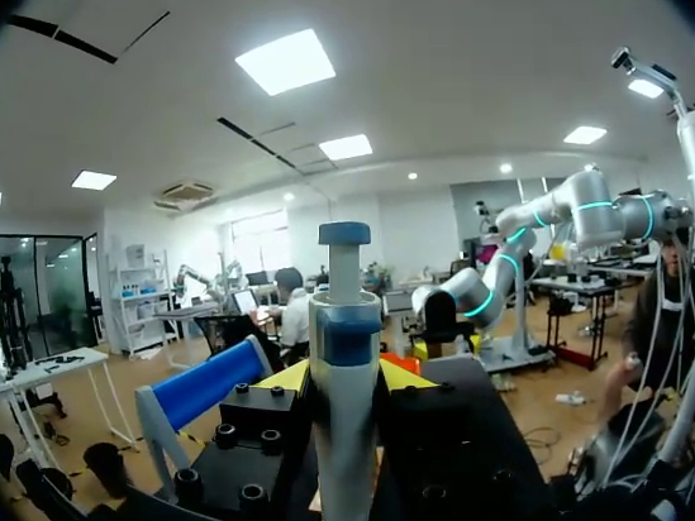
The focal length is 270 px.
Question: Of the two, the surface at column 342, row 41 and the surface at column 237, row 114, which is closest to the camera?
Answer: the surface at column 342, row 41

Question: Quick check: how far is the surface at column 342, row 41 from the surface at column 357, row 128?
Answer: 4.7 ft

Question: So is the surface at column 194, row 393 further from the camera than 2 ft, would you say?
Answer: no

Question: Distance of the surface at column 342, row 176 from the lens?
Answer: 14.0 ft

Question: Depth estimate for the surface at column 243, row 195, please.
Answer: 14.5 ft

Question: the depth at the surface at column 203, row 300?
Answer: 11.4 ft

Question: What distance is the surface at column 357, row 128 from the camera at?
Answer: 9.3 ft

